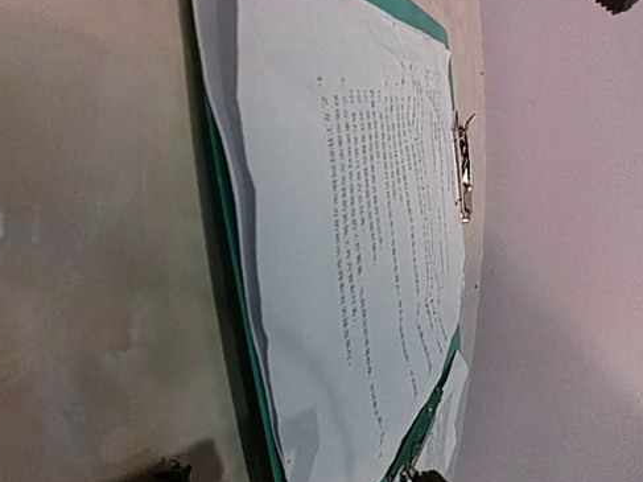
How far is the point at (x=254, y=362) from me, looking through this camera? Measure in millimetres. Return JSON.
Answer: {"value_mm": 110}
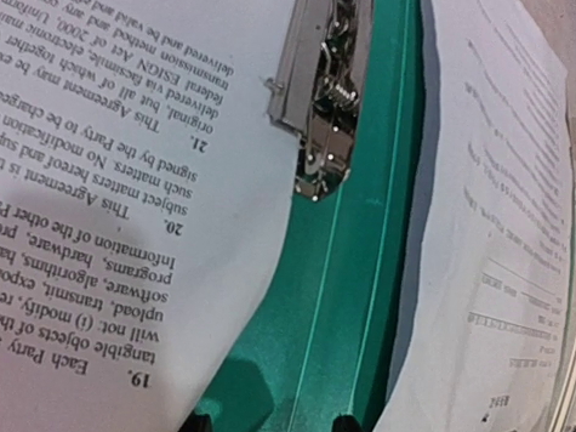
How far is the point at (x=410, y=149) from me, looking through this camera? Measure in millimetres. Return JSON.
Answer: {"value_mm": 148}
